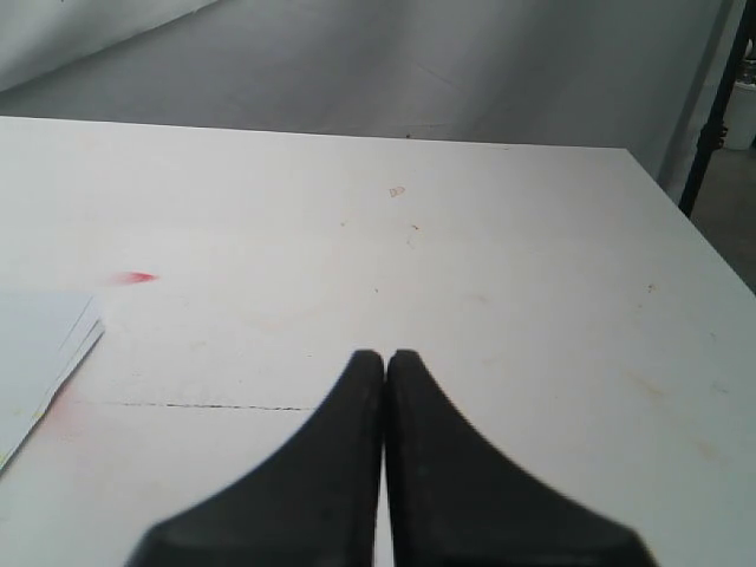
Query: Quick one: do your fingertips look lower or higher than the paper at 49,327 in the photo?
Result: lower
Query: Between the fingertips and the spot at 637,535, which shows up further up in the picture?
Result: the fingertips
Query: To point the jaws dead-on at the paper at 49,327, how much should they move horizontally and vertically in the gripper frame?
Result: left 20.9 centimetres, then down 9.9 centimetres
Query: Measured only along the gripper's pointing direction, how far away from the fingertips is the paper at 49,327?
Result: 24.0 centimetres
